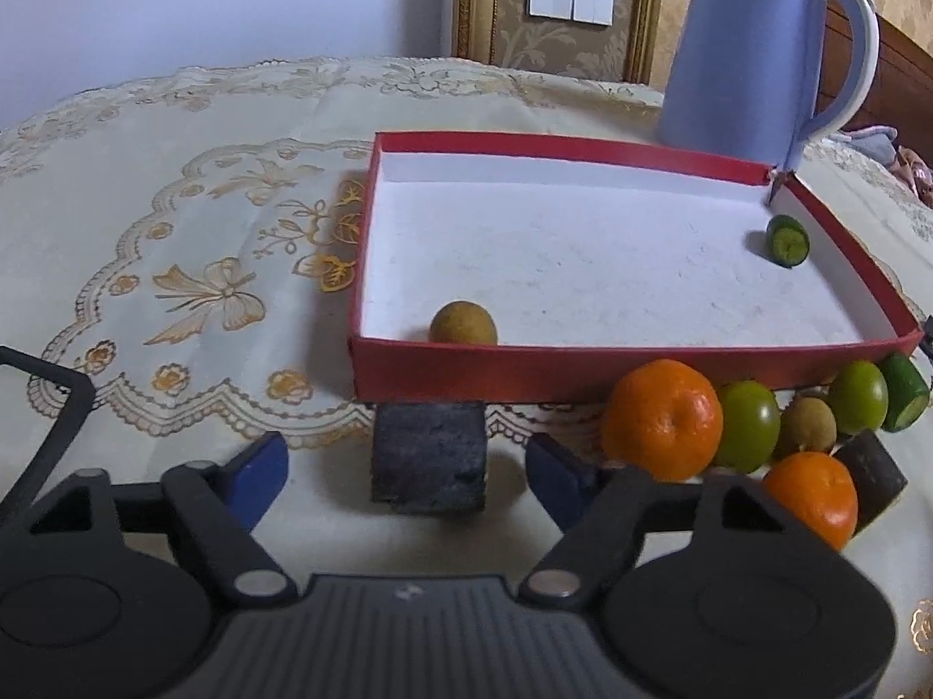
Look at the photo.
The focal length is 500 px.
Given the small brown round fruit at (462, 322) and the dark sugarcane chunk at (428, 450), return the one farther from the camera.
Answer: the small brown round fruit
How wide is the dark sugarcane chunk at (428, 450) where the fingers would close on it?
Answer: 3.2 cm
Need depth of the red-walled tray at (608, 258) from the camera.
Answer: 25.7 cm
